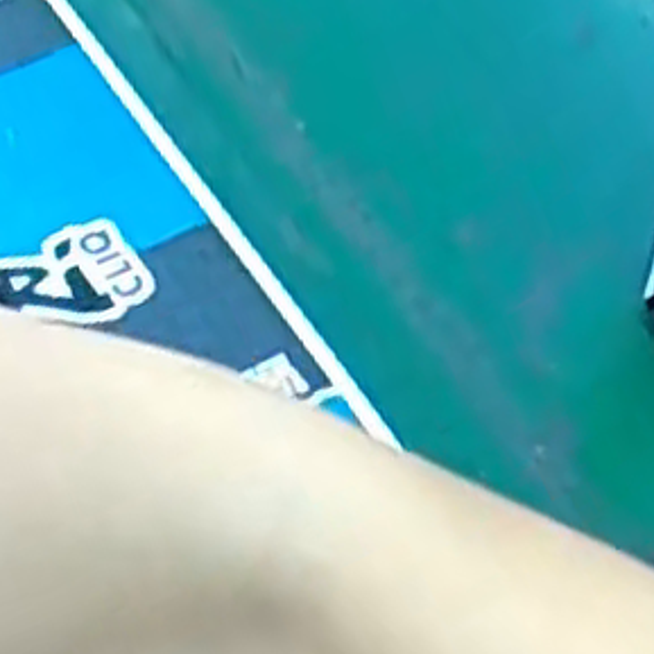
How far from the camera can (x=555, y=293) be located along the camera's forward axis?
45.1 cm

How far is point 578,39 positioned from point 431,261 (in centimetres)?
12.8

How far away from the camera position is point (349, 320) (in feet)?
1.463

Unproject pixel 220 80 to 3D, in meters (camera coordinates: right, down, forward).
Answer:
(-0.037, -0.085, 0.515)

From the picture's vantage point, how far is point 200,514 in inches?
8.93

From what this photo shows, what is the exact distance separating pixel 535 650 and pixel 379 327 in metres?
0.209

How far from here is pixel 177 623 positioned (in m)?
0.233

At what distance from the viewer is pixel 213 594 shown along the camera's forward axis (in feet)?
0.763

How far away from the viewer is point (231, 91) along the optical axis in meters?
0.507

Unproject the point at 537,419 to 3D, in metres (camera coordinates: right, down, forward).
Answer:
(0.065, 0.028, 0.437)

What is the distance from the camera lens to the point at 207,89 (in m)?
0.510

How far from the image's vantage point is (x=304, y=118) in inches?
19.72

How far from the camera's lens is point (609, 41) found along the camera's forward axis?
527mm

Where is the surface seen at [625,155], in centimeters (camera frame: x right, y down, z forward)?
(10.0, -5.7, 48.1)

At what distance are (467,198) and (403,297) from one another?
0.157 feet
